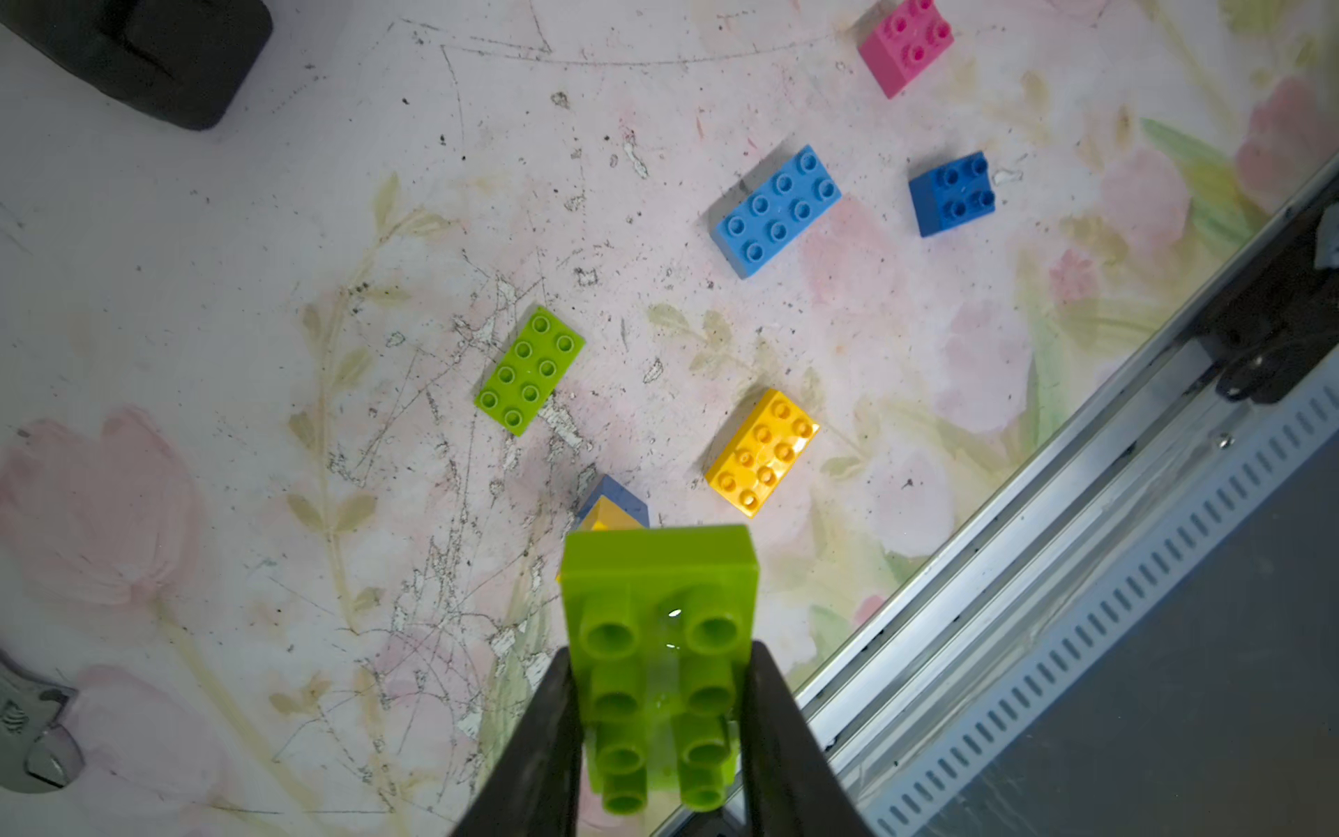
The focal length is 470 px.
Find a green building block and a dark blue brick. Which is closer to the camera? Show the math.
Green building block: pixel (657, 588), depth ≈ 7.5 cm
Dark blue brick: pixel (950, 193), depth ≈ 25.4 cm
Comparison: 7.5 < 25.4
Closer to the camera: green building block
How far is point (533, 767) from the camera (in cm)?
6.6
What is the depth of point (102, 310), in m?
0.251
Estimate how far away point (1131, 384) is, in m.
0.295
